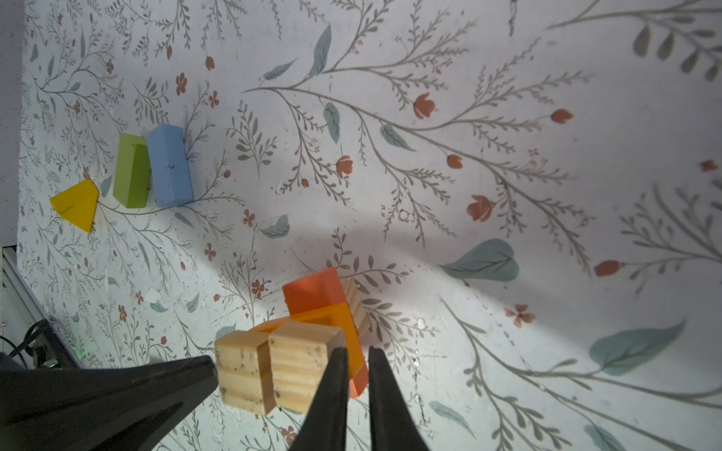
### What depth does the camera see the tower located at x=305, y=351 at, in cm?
9.8

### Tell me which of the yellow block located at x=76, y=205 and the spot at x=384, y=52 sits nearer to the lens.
spot at x=384, y=52

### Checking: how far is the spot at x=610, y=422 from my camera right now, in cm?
10.6

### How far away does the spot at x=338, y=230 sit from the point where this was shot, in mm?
157

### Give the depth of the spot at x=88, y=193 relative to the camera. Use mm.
291

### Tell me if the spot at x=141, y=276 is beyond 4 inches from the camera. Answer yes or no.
yes

